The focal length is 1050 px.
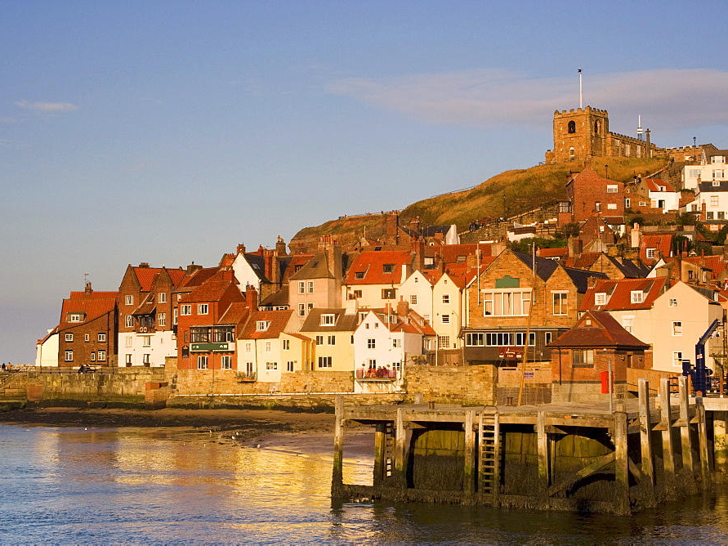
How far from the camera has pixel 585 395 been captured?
53.8 metres

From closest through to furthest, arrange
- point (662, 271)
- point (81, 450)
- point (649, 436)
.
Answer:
point (649, 436)
point (81, 450)
point (662, 271)

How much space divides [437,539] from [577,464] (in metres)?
5.71

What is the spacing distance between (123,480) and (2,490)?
5329 mm

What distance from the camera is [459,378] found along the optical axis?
69.7 m

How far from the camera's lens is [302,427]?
220ft

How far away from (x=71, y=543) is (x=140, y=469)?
15883 mm

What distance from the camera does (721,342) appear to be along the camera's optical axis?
57.9 metres

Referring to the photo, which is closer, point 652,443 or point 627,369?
point 652,443

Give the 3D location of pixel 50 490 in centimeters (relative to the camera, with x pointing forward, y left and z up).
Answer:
(4587, 1373, -953)

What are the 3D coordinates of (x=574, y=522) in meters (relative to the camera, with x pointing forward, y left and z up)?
(33.72, -6.76, -8.01)

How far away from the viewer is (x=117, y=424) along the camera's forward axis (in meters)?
76.0

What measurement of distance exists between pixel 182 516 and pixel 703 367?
2134 centimetres

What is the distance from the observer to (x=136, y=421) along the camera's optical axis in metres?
77.4

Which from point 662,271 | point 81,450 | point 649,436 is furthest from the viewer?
point 662,271

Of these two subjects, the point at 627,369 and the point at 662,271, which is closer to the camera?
the point at 627,369

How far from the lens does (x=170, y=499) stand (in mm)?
41992

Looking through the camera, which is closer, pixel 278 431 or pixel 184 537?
pixel 184 537

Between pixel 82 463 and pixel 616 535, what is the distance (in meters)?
31.3

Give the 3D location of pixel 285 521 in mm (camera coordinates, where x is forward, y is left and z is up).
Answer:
(36705, 2743, -8672)

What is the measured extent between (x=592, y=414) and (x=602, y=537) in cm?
381

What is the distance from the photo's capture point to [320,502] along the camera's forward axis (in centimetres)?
3959

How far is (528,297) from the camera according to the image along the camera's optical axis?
7500cm
